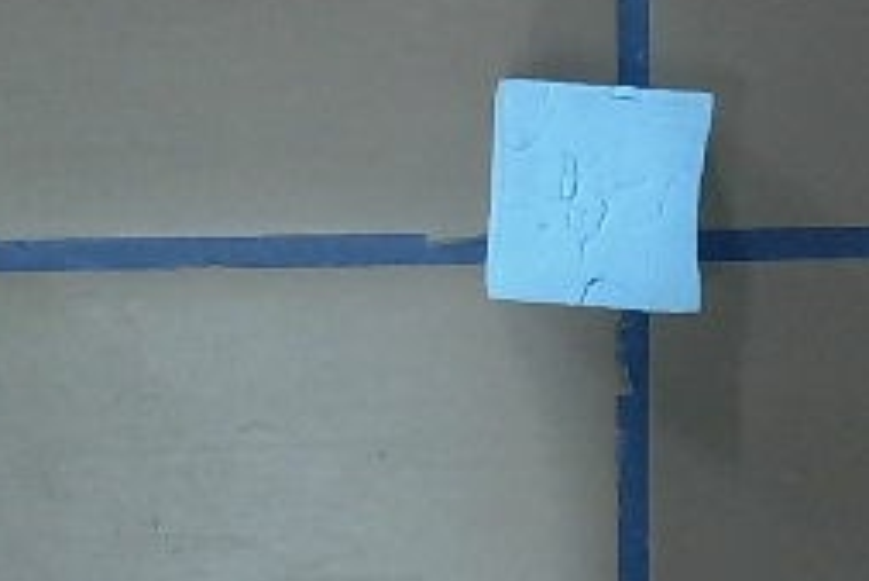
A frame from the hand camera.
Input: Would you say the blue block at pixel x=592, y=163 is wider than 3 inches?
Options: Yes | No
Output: No
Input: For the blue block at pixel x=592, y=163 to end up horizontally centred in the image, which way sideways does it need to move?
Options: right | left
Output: left
